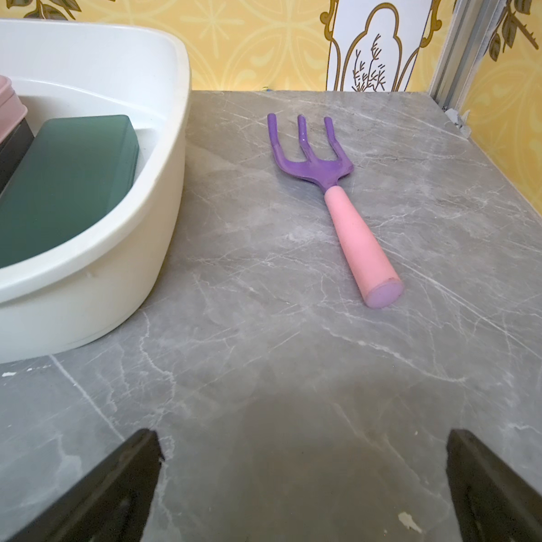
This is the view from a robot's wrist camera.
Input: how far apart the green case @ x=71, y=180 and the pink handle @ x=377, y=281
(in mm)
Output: 221 millimetres
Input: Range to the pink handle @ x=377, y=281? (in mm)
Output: 191 millimetres
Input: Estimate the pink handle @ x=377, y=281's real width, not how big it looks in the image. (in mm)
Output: 23 millimetres
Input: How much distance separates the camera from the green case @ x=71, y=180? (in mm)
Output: 217 millimetres
